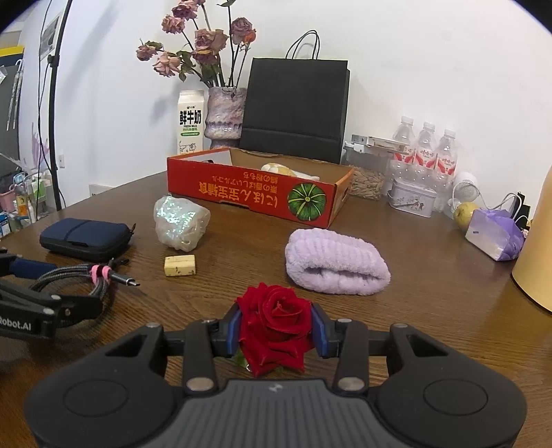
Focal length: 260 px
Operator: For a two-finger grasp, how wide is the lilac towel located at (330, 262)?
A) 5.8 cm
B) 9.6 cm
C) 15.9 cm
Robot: A)
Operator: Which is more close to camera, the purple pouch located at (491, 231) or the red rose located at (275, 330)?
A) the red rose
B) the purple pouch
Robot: A)
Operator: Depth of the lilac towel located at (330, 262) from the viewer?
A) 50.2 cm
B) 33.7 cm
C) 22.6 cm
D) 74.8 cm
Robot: C)
